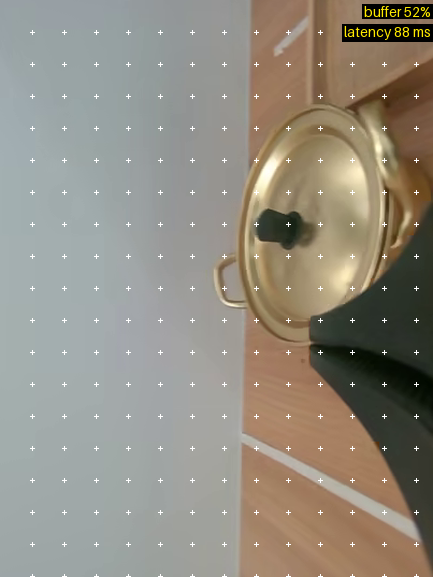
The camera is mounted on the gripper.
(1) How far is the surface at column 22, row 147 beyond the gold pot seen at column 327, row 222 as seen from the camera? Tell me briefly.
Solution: 137 mm, approximately.
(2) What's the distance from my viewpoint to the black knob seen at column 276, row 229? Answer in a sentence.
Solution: Its depth is about 287 mm.
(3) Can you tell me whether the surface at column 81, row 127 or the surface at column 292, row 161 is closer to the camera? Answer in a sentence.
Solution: Pretty sure it's the surface at column 292, row 161.
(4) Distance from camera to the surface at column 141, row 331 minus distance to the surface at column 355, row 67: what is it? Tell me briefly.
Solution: by 109 mm
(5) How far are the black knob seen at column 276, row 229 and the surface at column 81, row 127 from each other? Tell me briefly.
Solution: Looks like 263 mm.
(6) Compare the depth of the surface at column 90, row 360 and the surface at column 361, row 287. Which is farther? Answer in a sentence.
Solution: The surface at column 90, row 360 is the farther one.
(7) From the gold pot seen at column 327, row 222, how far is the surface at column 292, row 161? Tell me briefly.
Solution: Around 72 mm.
